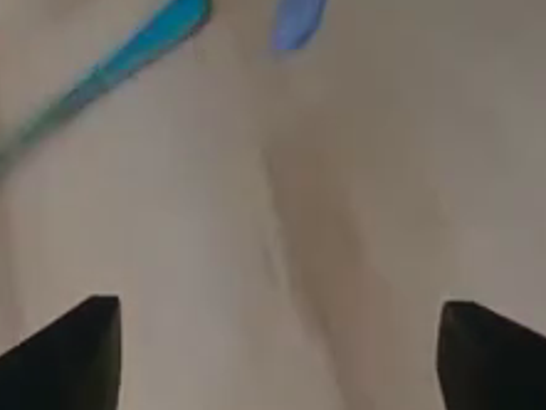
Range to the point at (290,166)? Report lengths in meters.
Approximately 0.253 m.
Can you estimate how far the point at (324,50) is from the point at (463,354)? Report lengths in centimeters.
Approximately 17.7 cm.
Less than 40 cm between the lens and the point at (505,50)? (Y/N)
Y.
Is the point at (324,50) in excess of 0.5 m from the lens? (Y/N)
N.
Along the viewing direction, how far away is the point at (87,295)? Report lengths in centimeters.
Approximately 27.5 cm.
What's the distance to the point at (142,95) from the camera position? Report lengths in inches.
Approximately 11.7 in.
